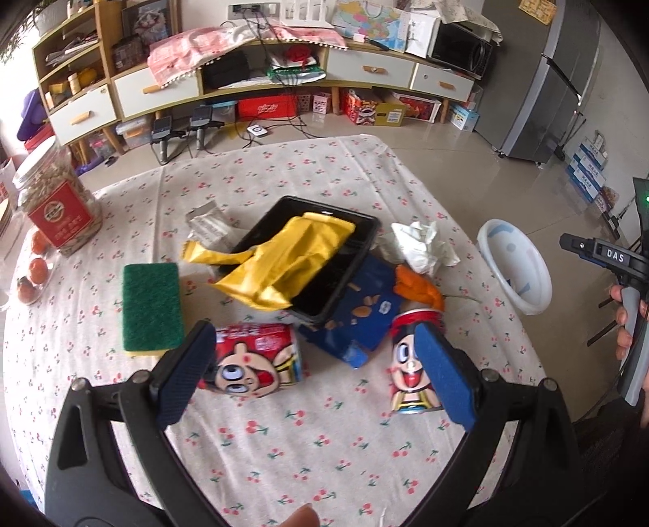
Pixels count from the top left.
| the green sponge at (151, 304) depth estimate | 184 mm |
| the blue wrapper at (361, 312) camera distance | 220 mm |
| the cherry-print tablecloth at (308, 438) depth from viewpoint | 168 mm |
| the green sponge at (151, 304) distance from the cherry-print tablecloth at (308, 438) | 178 mm |
